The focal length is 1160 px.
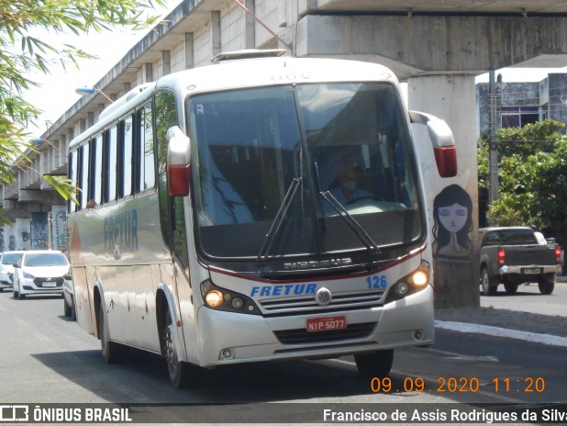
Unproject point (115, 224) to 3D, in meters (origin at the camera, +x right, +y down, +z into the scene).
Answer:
(-2.01, 0.14, 13.83)

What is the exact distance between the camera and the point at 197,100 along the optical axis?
10.5 meters

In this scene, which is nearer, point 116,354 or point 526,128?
point 116,354

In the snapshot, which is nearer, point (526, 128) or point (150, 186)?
point (150, 186)

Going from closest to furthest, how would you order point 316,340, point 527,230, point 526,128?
point 316,340 < point 527,230 < point 526,128

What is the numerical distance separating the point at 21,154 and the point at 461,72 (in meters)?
14.1

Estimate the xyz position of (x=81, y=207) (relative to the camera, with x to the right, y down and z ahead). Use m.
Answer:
(-2.89, -0.07, 16.54)

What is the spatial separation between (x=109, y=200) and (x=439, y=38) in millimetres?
9492

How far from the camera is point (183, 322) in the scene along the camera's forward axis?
34.7 feet

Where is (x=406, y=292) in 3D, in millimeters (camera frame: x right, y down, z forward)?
(1098, 706, 10310)

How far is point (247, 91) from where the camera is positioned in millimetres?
10586

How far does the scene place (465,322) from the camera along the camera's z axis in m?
19.2

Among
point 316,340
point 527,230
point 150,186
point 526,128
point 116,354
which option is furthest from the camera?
point 526,128

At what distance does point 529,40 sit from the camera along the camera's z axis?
872 inches

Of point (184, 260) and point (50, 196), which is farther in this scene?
point (50, 196)

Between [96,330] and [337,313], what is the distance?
6474 mm

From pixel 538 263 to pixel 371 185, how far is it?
71.0ft

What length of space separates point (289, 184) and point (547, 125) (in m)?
55.9

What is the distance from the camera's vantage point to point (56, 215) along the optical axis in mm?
79662

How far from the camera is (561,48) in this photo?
73.4ft

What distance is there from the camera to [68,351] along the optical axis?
17603 mm

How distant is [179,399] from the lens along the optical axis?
10605mm

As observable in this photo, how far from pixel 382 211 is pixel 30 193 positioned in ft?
220
